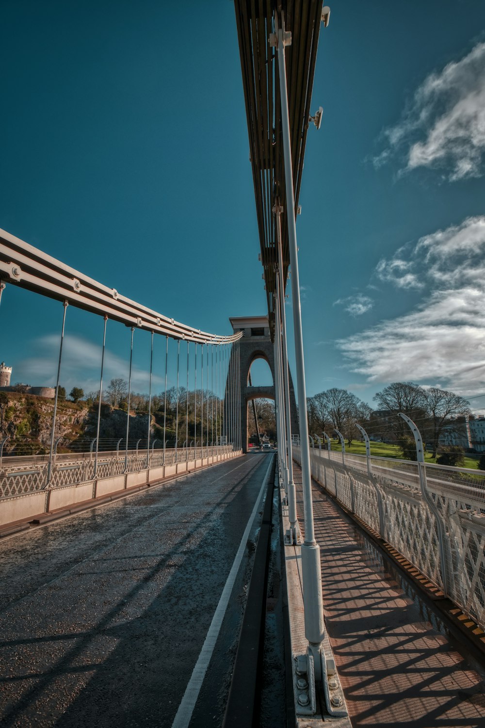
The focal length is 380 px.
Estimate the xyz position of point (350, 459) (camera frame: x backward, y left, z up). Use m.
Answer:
(-8.93, -2.56, -2.25)

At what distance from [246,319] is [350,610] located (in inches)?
2153

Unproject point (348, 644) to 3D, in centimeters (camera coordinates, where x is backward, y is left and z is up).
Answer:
(-271, -76, -201)

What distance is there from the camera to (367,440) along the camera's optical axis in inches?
273

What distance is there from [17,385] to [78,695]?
44102 millimetres

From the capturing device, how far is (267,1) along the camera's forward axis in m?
3.72

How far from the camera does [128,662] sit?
266 cm

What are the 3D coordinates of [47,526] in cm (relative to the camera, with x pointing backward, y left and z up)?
(-750, 387, -323)

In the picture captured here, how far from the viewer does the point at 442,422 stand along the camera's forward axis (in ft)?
15.3

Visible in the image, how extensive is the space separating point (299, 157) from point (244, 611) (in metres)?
5.68

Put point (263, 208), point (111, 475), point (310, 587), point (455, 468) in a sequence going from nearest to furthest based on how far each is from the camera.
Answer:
point (310, 587) < point (455, 468) < point (263, 208) < point (111, 475)

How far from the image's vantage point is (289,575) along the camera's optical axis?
3715 millimetres

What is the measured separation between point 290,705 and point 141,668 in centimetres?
105

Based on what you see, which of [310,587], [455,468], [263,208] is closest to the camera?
[310,587]

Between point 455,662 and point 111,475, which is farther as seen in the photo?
point 111,475

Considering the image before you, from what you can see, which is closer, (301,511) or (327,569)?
(327,569)

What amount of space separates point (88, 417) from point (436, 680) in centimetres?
4356

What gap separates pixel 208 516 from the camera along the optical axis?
26.6ft

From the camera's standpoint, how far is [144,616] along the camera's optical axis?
135 inches

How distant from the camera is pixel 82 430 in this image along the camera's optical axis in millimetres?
40188

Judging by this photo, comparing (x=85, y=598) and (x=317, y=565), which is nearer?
(x=317, y=565)

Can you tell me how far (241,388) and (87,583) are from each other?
1967 inches

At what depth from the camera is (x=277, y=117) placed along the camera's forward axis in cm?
524
